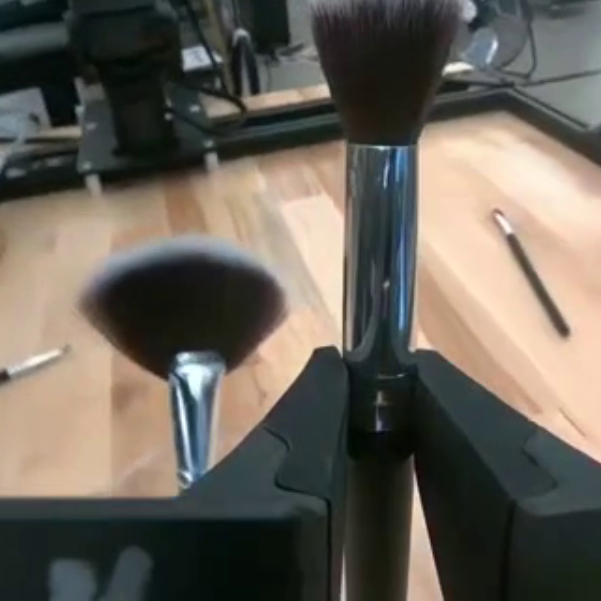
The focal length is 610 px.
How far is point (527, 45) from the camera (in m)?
3.337
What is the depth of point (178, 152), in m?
0.547
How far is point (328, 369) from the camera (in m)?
0.095
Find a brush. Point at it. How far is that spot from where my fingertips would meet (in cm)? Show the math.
Where the fingertips would meet: at (379, 371), depth ≈ 10.9 cm
Brush: at (182, 298), depth ≈ 18.3 cm
Forward = object depth - fingertip depth = 18.3 - 10.9 = 7.4 cm
Right of the fingertips ≈ -5.2 cm
Down from the fingertips ≈ -0.9 cm
Total distance = sqrt(forward^2 + right^2 + down^2) = sqrt(7.4^2 + (-5.2)^2 + (-0.9)^2) = 9.1 cm
